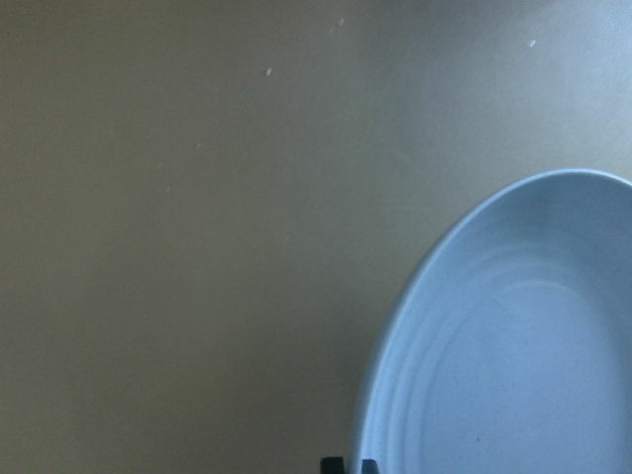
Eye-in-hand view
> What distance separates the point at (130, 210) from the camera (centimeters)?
19.2 cm
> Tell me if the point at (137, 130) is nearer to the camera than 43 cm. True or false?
True
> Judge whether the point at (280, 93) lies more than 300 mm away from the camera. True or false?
False
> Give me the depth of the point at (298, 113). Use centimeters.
22.1 cm
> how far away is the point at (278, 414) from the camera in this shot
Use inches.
8.4 in
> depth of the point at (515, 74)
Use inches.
10.7 in
